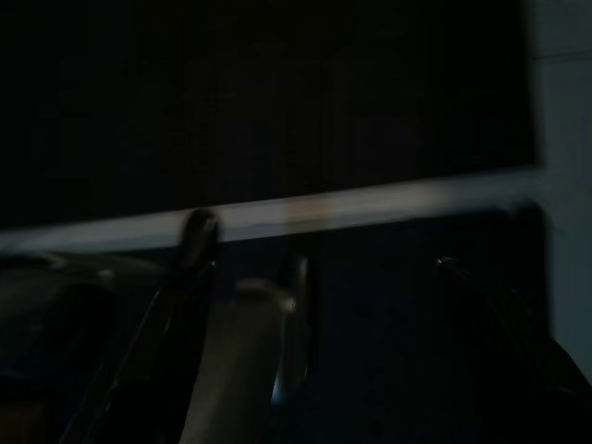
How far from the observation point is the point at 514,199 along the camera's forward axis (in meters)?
0.59

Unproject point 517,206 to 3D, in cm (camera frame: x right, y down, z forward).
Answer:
(34.9, -1.7, 58.9)

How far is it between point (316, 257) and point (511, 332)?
0.55m

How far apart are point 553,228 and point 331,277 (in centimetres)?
35.1

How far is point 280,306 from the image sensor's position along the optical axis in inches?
12.82

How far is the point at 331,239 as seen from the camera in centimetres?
62.1

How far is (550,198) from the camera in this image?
1.908ft

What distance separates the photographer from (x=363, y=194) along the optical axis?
0.62 meters

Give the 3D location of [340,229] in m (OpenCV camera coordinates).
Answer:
(0.074, 0.020, 0.622)

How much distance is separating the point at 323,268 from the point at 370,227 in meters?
0.10

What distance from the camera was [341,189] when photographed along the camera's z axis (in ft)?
2.07

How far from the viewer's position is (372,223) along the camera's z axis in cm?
61.6

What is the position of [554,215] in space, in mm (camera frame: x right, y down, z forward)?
(400, -3, 578)

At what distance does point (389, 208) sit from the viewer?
0.62m

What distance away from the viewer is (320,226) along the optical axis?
62.8 centimetres
